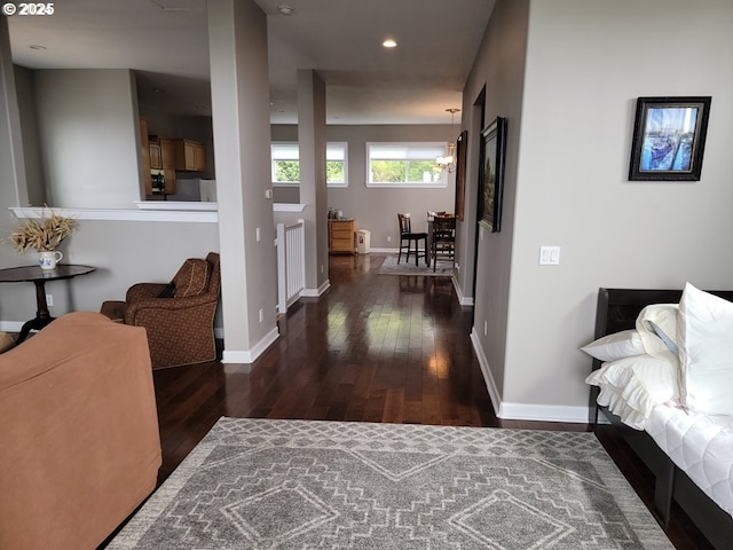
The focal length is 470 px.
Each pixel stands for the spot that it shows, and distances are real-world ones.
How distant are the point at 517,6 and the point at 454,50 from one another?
2283 mm

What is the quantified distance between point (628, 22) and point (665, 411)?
1.97 m

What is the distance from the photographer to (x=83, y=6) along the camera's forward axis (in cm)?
397

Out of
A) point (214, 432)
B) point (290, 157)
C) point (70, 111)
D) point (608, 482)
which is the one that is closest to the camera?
point (608, 482)

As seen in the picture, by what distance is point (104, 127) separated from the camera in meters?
6.22

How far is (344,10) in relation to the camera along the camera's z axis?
3.92m

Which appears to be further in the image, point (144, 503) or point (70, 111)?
point (70, 111)

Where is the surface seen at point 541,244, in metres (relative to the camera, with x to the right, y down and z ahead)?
(1.01, -0.18, 2.70)

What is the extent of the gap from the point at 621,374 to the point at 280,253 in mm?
3805

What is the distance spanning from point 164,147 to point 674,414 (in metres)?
8.54

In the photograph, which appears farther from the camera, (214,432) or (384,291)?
(384,291)

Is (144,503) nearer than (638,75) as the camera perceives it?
Yes

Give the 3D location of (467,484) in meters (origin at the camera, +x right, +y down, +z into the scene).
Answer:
(0.48, 1.00, 2.23)

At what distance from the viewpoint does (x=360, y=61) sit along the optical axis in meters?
5.41

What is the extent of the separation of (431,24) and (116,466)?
4177 mm

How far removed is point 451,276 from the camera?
7809mm

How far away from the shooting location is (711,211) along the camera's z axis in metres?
2.58

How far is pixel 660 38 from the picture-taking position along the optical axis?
2445 mm

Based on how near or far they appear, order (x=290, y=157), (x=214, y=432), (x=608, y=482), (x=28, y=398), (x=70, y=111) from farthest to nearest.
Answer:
(x=290, y=157) → (x=70, y=111) → (x=214, y=432) → (x=608, y=482) → (x=28, y=398)

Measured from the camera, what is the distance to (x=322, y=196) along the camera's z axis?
6387mm

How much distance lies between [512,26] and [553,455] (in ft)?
8.46

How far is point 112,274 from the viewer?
4316 mm

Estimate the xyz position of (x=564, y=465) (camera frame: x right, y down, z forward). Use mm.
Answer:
(1013, 978, 2391)
